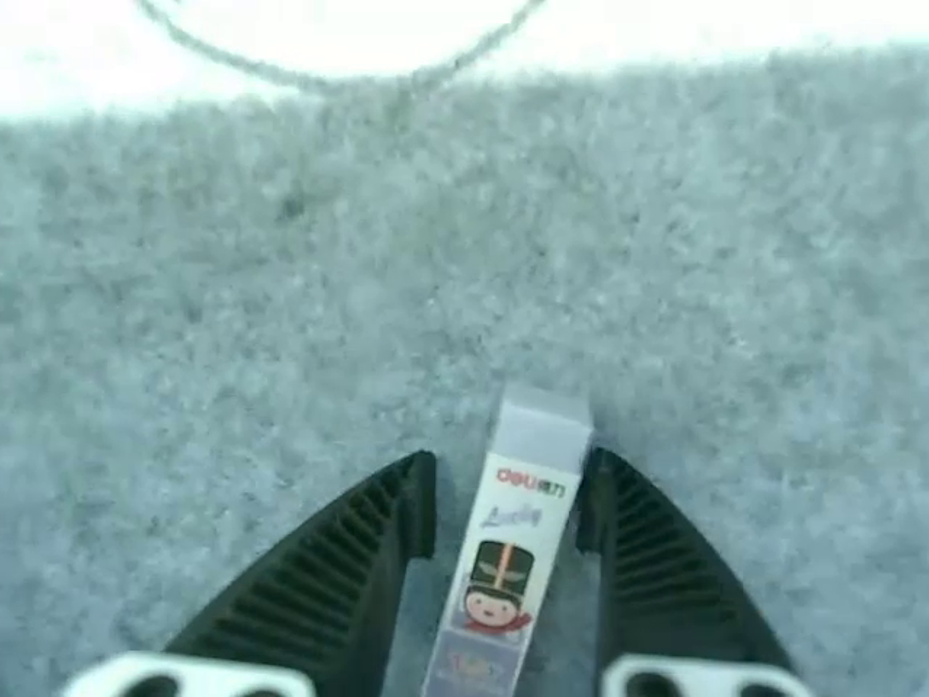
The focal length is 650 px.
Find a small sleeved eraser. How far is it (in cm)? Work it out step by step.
Location: (523, 530)
Opposite edges: (465, 537), (554, 561)
Apparent size = sqrt((554 - 465)^2 + (561 - 537)^2) = 92 px
Actual size ≈ 1.5 cm
Distance = focal length * actual size / apparent size = 650 * 1.5 / 92 = 10.6 cm
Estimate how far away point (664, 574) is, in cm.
9.4
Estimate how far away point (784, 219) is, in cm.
11.3
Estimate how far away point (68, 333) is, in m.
0.128
